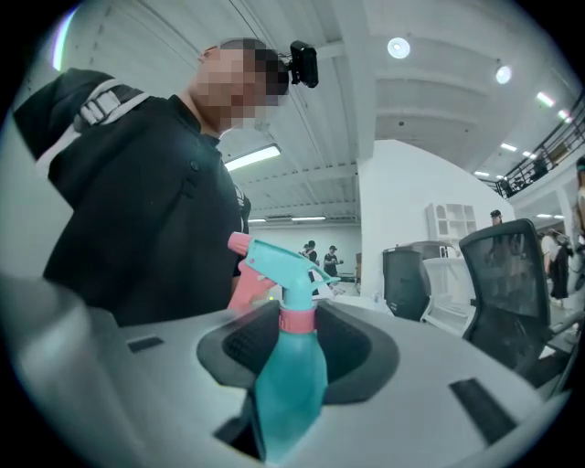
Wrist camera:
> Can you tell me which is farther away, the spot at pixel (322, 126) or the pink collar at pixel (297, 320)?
I'd go with the spot at pixel (322, 126).
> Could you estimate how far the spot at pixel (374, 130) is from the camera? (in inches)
That's 49.3 inches.
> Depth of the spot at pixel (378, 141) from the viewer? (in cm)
It's about 246.0 centimeters away.
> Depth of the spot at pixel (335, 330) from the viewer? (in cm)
Estimated at 8.1 centimeters.
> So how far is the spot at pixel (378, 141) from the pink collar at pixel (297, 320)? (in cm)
My estimate is 362.0 centimeters.
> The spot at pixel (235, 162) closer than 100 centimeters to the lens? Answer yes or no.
no
